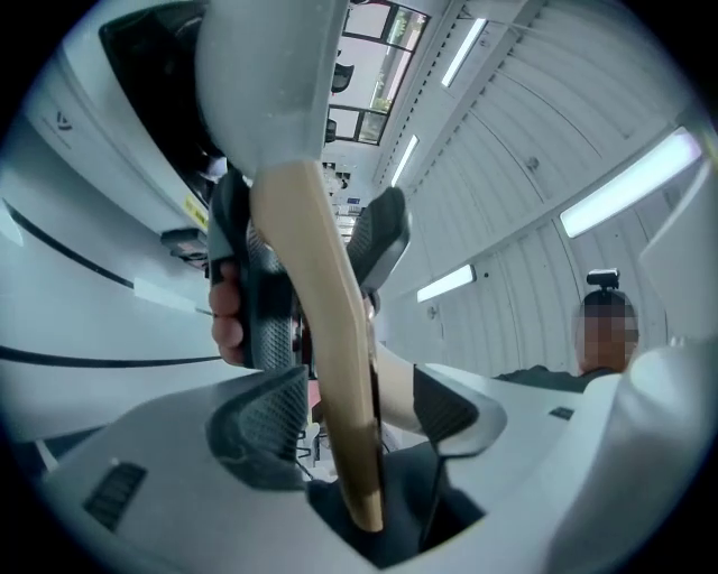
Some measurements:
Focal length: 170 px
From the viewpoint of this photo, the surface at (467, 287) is 2.0m away.
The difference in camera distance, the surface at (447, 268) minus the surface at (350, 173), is -1.6m.
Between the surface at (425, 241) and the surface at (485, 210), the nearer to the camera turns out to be the surface at (485, 210).
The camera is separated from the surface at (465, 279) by 1.7m.
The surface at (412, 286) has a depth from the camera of 3.1m.
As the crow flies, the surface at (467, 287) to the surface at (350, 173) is 3.7m.
